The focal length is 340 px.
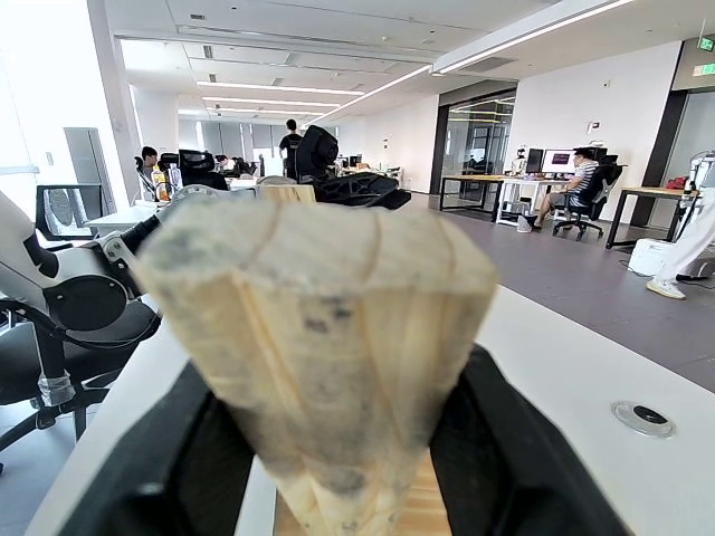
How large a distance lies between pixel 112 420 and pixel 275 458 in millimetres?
338

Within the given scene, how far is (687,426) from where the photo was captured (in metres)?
0.349

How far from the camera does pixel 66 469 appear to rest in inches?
11.44

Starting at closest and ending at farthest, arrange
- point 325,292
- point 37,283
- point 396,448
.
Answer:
point 325,292
point 396,448
point 37,283

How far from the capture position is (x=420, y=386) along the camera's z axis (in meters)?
0.063

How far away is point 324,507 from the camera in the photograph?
0.085 metres

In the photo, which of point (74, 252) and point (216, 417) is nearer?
point (216, 417)

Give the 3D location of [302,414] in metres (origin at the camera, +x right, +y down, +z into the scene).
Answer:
(-0.009, 0.022, 0.063)

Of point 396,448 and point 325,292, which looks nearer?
point 325,292

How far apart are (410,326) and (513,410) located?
0.99 inches

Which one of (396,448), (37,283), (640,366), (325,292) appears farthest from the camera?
(640,366)

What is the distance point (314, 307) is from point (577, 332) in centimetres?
60.2

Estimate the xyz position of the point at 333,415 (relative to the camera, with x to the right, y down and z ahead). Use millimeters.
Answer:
(-4, 22, 63)

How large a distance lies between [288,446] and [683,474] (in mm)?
405

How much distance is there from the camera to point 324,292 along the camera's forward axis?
0.051 m

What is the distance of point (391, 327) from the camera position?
5.5 centimetres

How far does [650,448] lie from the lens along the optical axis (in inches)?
12.83

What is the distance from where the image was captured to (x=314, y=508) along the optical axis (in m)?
0.087

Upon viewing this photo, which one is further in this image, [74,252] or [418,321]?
[74,252]

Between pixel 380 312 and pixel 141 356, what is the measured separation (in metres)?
0.487

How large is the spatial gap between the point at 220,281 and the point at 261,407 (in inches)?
1.02

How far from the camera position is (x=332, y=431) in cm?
6.5

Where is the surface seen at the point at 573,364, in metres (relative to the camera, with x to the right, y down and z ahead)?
(0.297, 0.091, 0.457)
